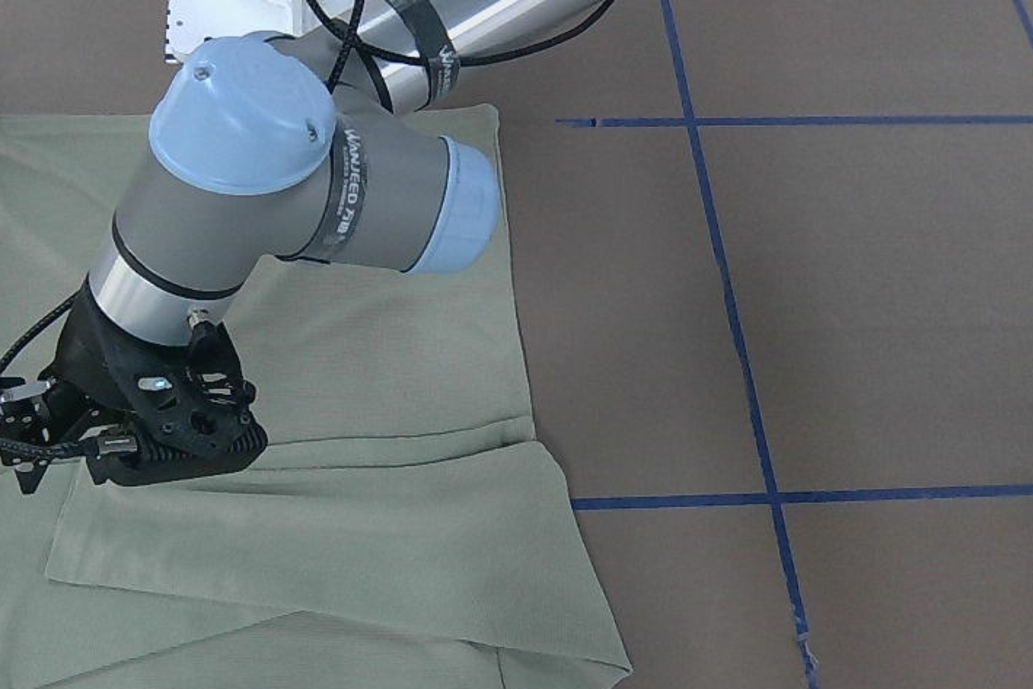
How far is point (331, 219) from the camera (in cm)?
49.0
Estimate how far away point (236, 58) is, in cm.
45.2
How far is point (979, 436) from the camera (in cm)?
88.9
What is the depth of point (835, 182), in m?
1.007
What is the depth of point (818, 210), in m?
0.982
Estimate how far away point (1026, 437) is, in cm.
89.2
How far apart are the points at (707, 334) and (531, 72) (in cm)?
33.5
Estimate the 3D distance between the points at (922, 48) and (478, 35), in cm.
70.6
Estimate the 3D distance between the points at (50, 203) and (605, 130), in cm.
54.9
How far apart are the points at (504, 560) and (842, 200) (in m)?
0.517
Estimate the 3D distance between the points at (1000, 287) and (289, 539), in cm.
71.9
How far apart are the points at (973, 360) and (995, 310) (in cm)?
6.5
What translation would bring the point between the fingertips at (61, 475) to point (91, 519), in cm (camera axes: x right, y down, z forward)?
-2.0, 4.9, 14.3
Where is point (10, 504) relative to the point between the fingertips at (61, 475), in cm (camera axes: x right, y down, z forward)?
-8.5, 3.7, 14.4
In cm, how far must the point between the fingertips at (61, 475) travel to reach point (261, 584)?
19.7
